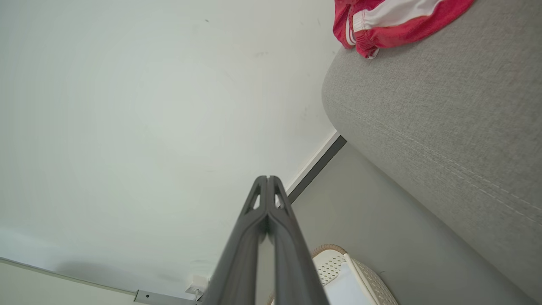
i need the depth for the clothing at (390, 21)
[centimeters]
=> Approximately 21.7 cm.
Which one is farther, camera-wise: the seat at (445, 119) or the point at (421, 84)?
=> It would be the point at (421, 84).
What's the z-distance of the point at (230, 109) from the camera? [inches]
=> 25.7 in from the camera.
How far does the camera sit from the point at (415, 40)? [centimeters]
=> The point at (415, 40) sits about 21.7 cm away.
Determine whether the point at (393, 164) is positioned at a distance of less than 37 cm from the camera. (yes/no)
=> Yes
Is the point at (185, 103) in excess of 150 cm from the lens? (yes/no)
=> No
